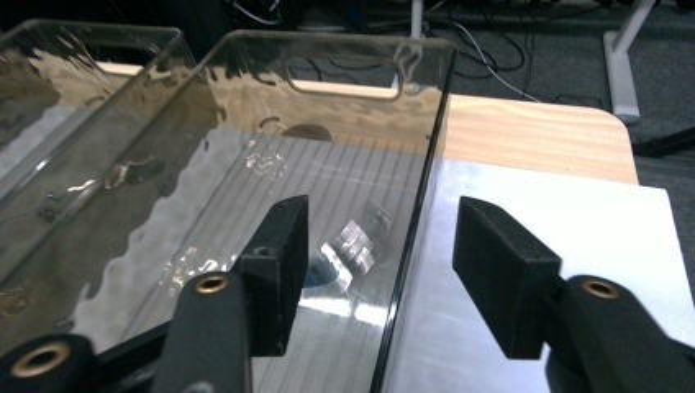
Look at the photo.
Depth reading at the fork at x=353, y=246? Tell me briefly.

Depth: 21.5 centimeters.

How far is the fork at x=353, y=246 located from the point at x=143, y=146? Tell me briefly.

The distance is about 12.9 centimeters.

For this image, determine the depth of the point at x=256, y=90. Tell me briefly.

Looks like 27.2 centimeters.

I'm wondering how far the point at x=235, y=58 is from the point at x=256, y=51. Tell me briefly.

My estimate is 1.5 centimeters.

Depth-wise, which is further back, the point at x=236, y=43 or the point at x=143, y=146? Tell me briefly.

The point at x=236, y=43, I'd say.

Find the depth of the point at x=648, y=140. Tell me briefly.

I'd say 108.1 centimeters.

Can you tell me whether the point at x=256, y=51 or the point at x=592, y=23 is closer to the camera? Tell me briefly.

The point at x=256, y=51 is nearer the lens.

Compute the depth of the point at x=235, y=58 in camera coordinates. Tell me briefly.

Roughly 24.7 centimeters.

